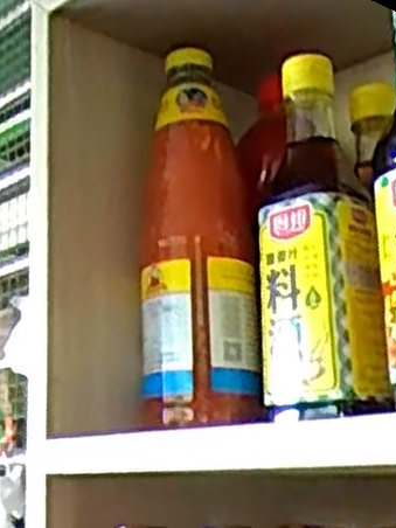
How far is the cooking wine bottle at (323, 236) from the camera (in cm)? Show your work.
Endpoints: (300, 52), (332, 416)
Real size: about 22.8 cm
Size in the image = sqrt((332 - 300)^2 + (416 - 52)^2) = 365 px
Focal length: about 920 px
Distance = focal length * real size / size in the image = 920 * 22.8 / 365 = 57.5 cm
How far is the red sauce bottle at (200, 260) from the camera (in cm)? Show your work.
Endpoints: (191, 45), (200, 425)
Real size: about 26.1 cm
Size in the image = sqrt((200 - 191)^2 + (425 - 45)^2) = 380 px
Distance = focal length * real size / size in the image = 920 * 26.1 / 380 = 63.2 cm
